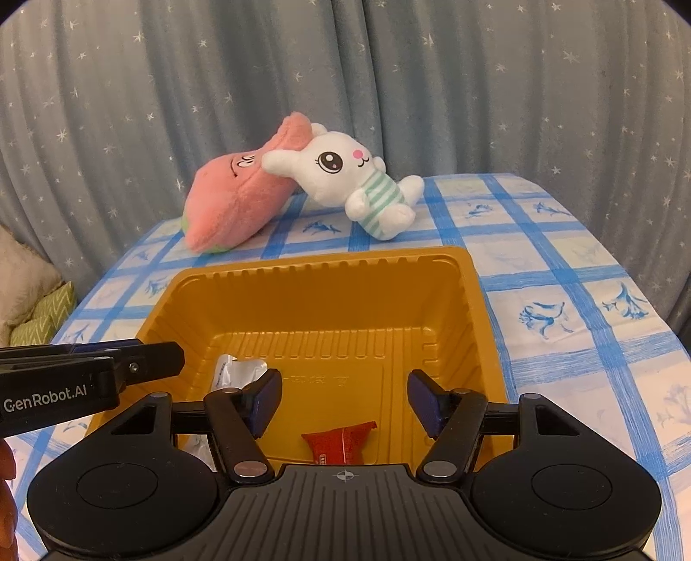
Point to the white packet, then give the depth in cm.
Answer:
(238,371), 23.9 cm

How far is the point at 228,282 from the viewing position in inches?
11.09

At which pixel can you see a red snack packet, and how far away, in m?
(341, 440), 0.183 m

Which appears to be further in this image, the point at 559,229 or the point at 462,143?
the point at 462,143

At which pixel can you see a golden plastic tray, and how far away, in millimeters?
(328, 263), 257 millimeters

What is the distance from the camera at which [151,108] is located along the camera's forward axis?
0.51 meters

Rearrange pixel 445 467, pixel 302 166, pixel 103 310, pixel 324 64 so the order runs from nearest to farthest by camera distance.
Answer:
1. pixel 445 467
2. pixel 302 166
3. pixel 103 310
4. pixel 324 64

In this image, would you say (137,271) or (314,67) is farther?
(137,271)

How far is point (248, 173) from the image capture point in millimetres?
390

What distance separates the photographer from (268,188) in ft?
1.30

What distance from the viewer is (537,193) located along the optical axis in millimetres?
454

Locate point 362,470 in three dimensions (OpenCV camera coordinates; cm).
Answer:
(0.4, 3.4, 5.7)

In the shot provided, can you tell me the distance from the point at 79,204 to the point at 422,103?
0.88 m

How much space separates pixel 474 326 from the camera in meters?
0.18

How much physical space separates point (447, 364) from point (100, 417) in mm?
254

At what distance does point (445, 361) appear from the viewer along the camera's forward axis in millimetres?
232

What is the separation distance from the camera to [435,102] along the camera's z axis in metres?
0.47

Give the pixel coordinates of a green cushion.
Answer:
[35,315]

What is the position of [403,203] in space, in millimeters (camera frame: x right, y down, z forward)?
(67, -108, 351)

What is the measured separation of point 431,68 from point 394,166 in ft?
0.70

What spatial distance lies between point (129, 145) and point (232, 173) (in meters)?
0.43
